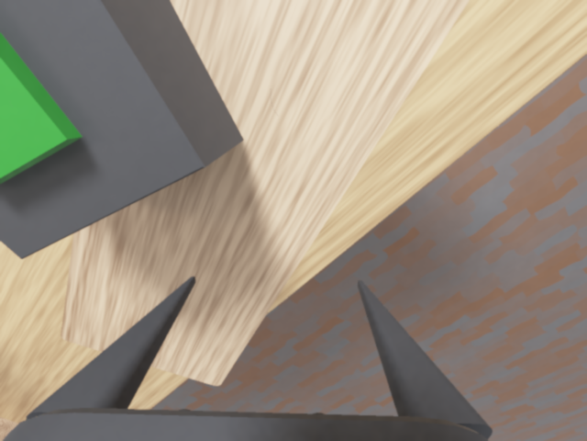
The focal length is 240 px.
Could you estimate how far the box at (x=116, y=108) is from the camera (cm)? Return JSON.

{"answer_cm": 10.3}

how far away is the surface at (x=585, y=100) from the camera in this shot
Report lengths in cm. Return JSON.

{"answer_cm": 78.1}

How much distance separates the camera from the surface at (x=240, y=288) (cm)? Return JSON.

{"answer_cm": 26.8}

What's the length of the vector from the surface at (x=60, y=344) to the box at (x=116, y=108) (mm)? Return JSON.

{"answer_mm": 378}

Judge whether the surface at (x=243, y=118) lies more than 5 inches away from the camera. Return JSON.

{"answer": true}

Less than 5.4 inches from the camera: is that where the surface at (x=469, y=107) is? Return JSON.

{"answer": false}

